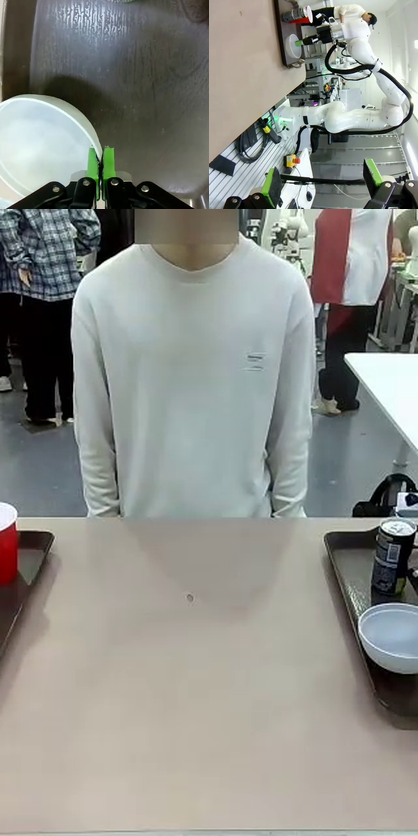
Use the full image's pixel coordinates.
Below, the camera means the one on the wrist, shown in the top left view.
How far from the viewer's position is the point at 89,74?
174 mm

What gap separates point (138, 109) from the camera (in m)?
0.186

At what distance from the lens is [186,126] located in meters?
0.189

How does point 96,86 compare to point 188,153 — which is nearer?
point 96,86

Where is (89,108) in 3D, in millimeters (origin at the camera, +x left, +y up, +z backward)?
(15, -4, -191)

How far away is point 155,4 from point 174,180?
0.675ft

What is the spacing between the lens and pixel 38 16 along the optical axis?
15.3 centimetres

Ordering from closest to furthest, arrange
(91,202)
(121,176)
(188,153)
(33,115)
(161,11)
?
1. (91,202)
2. (121,176)
3. (161,11)
4. (33,115)
5. (188,153)

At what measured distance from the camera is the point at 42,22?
156mm

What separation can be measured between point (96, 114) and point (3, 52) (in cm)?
10.5

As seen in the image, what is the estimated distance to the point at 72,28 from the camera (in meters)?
0.156

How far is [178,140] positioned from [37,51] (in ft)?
0.552

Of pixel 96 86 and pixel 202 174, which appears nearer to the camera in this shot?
pixel 96 86

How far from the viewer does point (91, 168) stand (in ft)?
0.386

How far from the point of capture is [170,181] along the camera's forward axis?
0.231 metres

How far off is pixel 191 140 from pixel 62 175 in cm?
14.2

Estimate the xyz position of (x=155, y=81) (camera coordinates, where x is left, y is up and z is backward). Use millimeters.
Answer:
(-46, 21, -171)
